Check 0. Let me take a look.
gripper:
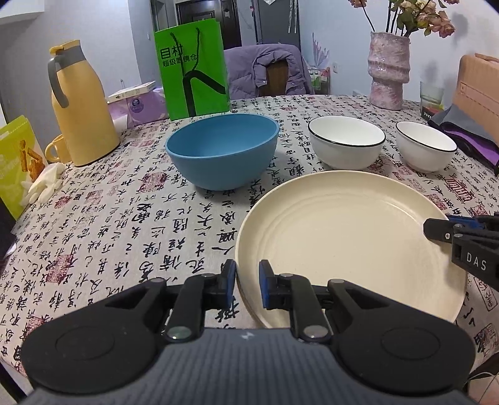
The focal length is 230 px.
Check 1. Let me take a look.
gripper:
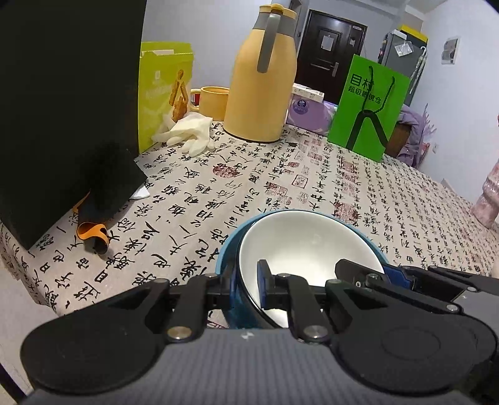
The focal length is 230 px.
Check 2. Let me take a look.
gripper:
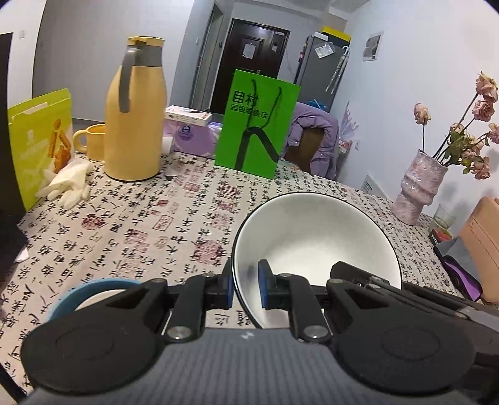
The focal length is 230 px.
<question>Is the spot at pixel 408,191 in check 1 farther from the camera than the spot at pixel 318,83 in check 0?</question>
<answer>No</answer>
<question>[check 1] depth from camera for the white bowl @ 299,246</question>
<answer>202mm</answer>
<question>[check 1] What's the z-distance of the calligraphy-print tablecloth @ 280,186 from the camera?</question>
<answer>391mm</answer>
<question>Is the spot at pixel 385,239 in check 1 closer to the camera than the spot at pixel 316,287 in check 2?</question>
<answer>No</answer>
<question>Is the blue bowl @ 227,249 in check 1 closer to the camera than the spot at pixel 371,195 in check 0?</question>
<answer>Yes</answer>
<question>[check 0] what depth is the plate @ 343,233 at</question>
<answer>208mm</answer>
